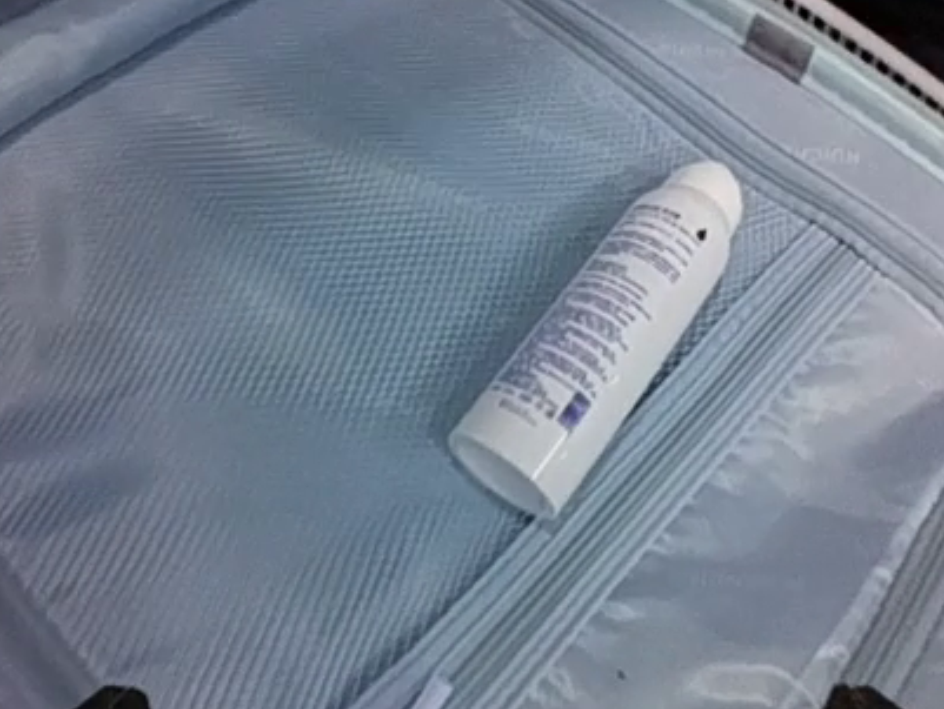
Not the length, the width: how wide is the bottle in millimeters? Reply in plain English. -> About 42mm.
